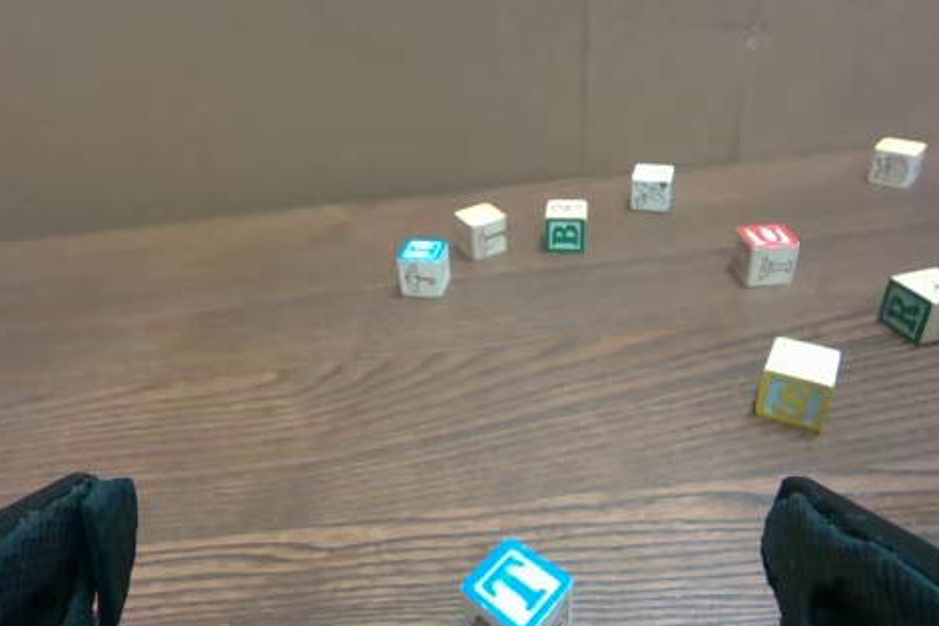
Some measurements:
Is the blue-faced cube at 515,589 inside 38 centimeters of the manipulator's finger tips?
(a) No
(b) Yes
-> (b) Yes
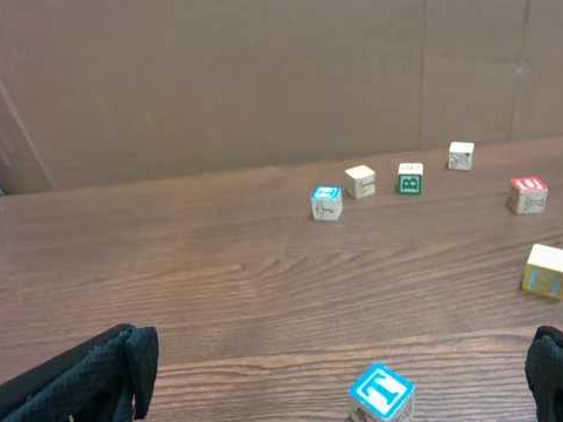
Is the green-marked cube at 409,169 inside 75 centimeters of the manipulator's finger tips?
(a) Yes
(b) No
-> (a) Yes
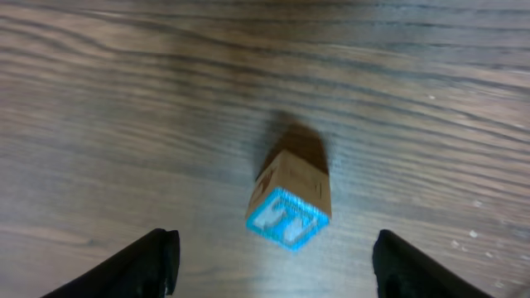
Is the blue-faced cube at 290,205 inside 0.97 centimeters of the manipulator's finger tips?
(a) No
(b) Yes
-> (a) No
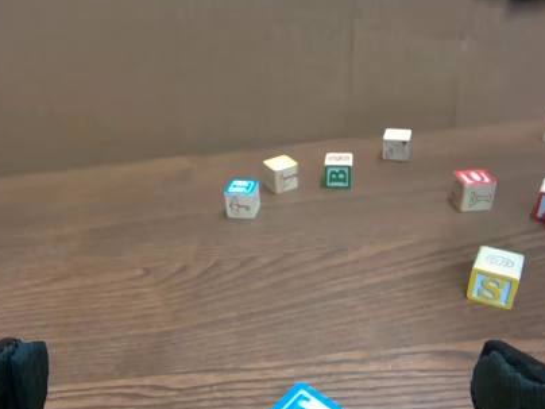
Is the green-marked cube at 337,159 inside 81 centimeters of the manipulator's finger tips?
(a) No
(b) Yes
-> (b) Yes
